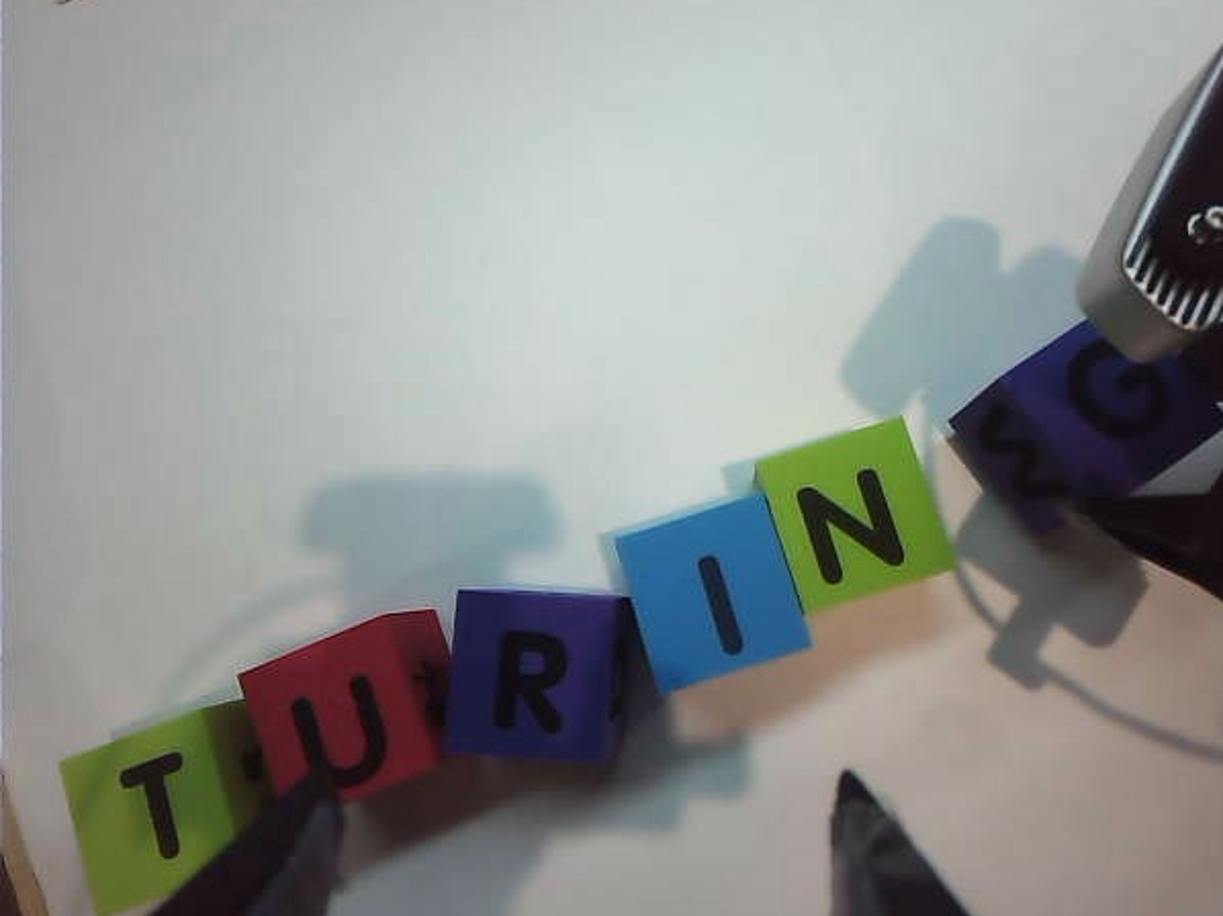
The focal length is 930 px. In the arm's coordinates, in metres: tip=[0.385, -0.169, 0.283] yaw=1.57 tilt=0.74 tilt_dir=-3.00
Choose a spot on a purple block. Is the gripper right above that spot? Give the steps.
Purple block: pixel (538, 665)
Going straight down, the gripper lands at: (728, 694)
Offset right in the picture ≈ -0.056 m
Offset up in the picture ≈ 0.009 m
Picture right, in the arm's axes = (cos(yaw), sin(yaw)) = (cos(1.57), sin(1.57)) = (0.001, 1.000)
Picture up, in the arm's axes = (-sin(yaw), cos(yaw)) = (-1.000, 0.001)
Move = offset right × picture right + offset up × picture up = -0.056 × (0.001, 1.000) + 0.009 × (-1.000, 0.001) = (-0.009, -0.056) m
Target = tip + move = (0.385, -0.169) + (-0.009, -0.056) = (0.376, -0.225) m
Length of the move = √((-0.009)² + (-0.056)²) = 0.057 m
Lined up (within 0.02 m)? 0.057 ≥ 0.02, so no
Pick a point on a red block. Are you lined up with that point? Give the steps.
Red block: pixel (352, 698)
Going straight down, the gripper lands at: (728, 694)
Offset right in the picture ≈ -0.103 m
Offset up in the picture ≈ 0.000 m
Picture right, in the arm's axes = (cos(yaw), sin(yaw)) = (cos(1.57), sin(1.57)) = (0.001, 1.000)
Picture up, in the arm's axes = (-sin(yaw), cos(yaw)) = (-1.000, 0.001)
Move = offset right × picture right + offset up × picture up = -0.103 × (0.001, 1.000) + 0.000 × (-1.000, 0.001) = (0.000, -0.103) m
Target = tip + move = (0.385, -0.169) + (0.000, -0.103) = (0.385, -0.272) m
Length of the move = √(0.000² + (-0.103)²) = 0.103 m
Lined up (within 0.02 m)? 0.103 ≥ 0.02, so no
